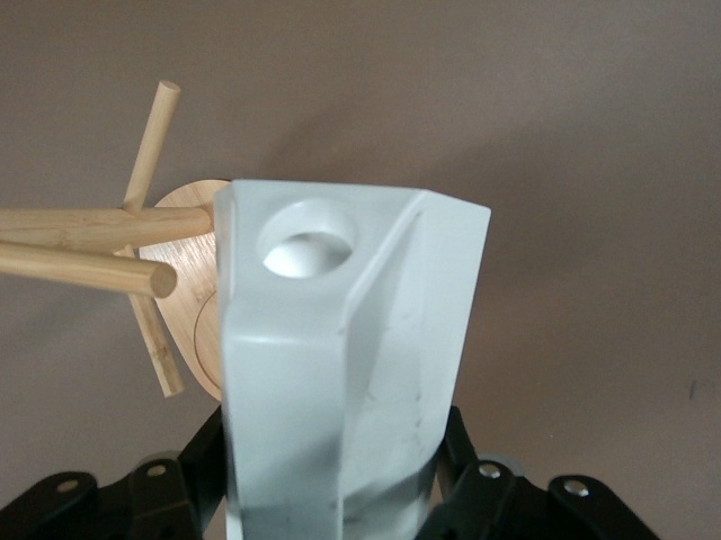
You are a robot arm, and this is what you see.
Of the spot at pixel (648,279) and the spot at pixel (384,218), the one nearer the lens is the spot at pixel (384,218).
Between the spot at pixel (586,62) and the spot at pixel (279,459), the one that comes first in depth is the spot at pixel (279,459).
The camera depth at the spot at pixel (77,203) is 15.1 inches.
